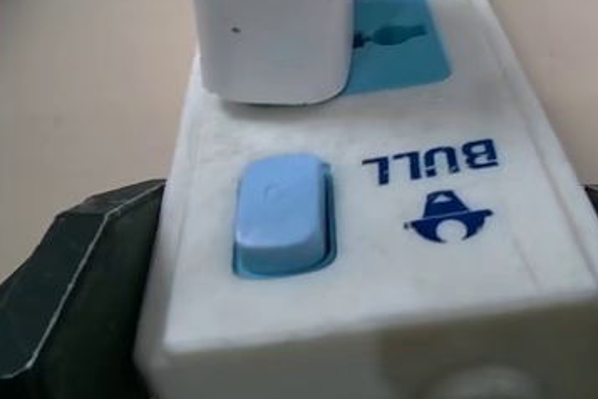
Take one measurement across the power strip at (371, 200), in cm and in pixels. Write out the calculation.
Real size ≈ 6.0 cm
Endpoints: (142, 316), (543, 114)
Size in pixels = √((543 - 142)² + (316 - 114)²) = 449 px
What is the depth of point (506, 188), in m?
0.084
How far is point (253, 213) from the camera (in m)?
0.081
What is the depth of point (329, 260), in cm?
7.8
